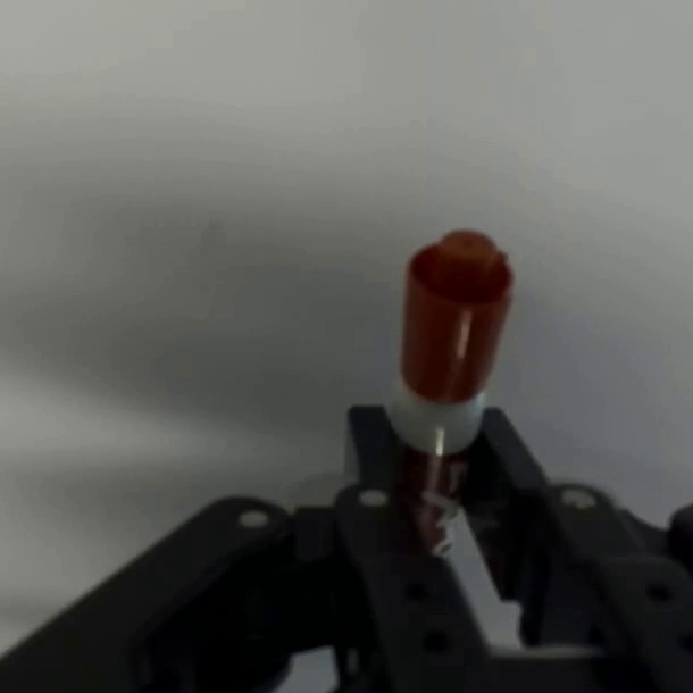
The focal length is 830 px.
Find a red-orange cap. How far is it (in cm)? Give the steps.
Location: (458, 276)
Edge pixels: (451, 401), (463, 230)
Size in the image = √((463 − 451)² + (401 − 230)²) = 171 px
Actual size ≈ 3.0 cm
Distance from the camera = focal length × actual size ÷ size in the image = 830 × 3.0 ÷ 171 = 14.6 cm
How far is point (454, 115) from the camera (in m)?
0.174
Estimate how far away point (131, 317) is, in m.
0.178
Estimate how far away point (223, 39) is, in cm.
15.7
